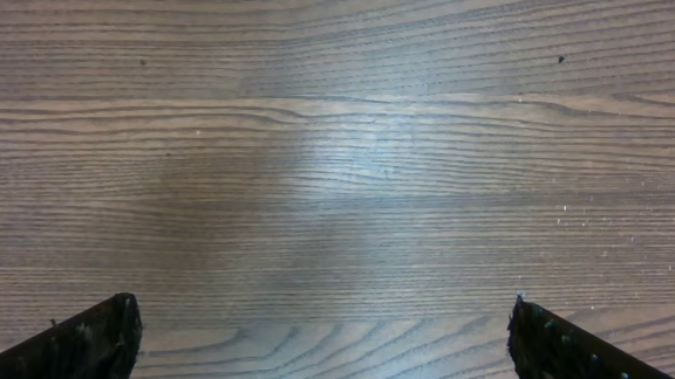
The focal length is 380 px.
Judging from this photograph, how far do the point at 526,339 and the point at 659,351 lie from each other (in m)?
0.309

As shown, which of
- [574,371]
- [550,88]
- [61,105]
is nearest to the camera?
[574,371]

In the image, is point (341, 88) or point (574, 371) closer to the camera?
point (574, 371)

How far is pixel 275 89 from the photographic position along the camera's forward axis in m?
0.265

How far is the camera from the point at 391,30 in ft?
0.884

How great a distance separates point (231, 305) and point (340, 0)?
0.230 meters

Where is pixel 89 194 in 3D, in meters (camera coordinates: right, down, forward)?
(-0.171, 0.004, 0.258)

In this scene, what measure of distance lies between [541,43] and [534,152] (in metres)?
0.080

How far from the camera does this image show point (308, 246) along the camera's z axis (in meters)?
0.272

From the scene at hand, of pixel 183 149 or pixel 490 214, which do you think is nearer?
pixel 183 149

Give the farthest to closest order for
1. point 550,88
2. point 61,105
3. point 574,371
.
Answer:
point 550,88 → point 61,105 → point 574,371

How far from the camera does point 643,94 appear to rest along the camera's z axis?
0.945 feet

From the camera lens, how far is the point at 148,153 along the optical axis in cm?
26.0

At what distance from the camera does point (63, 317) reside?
0.261 m

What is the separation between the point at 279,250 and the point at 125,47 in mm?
176

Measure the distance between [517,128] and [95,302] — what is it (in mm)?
326

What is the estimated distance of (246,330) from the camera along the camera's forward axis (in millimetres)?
272

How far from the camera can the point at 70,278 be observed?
0.260 metres

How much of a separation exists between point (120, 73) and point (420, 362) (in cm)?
29.7

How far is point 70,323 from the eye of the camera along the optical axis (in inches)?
2.87

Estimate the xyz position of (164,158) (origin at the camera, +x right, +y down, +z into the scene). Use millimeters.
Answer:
(-120, -22, 261)

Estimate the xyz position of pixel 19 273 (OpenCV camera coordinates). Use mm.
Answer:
(-219, 58, 257)
